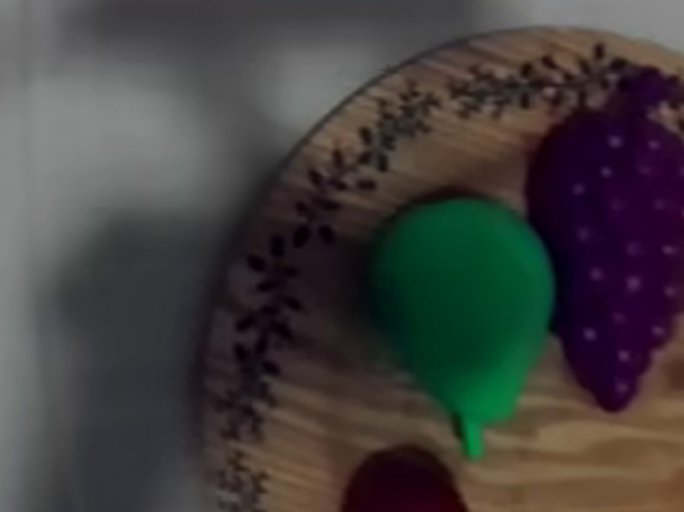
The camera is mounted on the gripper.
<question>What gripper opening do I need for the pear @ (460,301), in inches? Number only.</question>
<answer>2.4</answer>
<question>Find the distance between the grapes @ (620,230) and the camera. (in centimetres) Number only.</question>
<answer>29.9</answer>
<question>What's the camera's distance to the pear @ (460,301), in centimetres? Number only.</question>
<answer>28.8</answer>
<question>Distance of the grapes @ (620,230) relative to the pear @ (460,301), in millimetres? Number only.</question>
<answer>63</answer>
